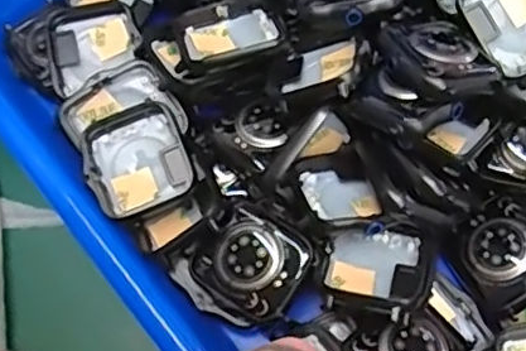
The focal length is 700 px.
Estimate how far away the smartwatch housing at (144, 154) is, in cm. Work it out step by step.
Opposite edges: (86, 181), (183, 141)
True span ≈ 4.1 cm
Apparent span = √((183 − 86)² + (181 − 141)²) = 105 px
Distance = focal length × true span / apparent span = 700 × 4.1 / 105 = 27.3 cm
